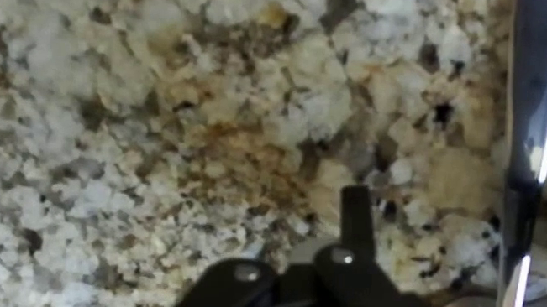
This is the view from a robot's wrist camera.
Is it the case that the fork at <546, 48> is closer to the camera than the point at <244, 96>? Yes.
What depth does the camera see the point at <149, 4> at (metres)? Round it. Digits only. 0.17
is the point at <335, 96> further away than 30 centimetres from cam No.
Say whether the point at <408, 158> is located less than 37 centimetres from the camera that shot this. Yes.
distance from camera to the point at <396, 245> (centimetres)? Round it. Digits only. 17
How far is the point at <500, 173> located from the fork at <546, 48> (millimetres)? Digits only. 35
